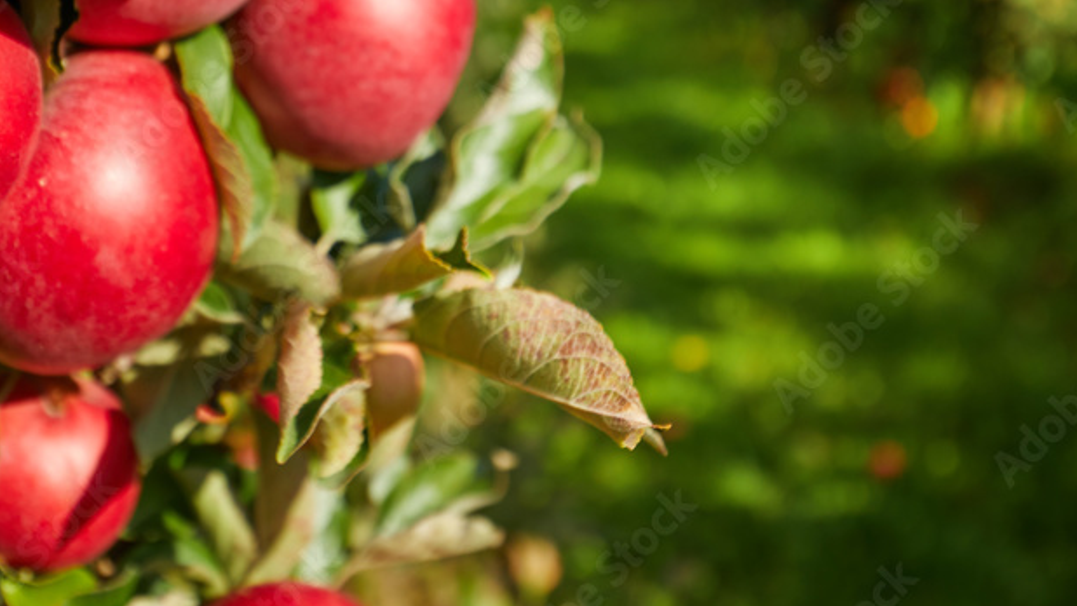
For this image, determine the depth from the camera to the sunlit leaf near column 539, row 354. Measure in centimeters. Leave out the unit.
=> 41.6
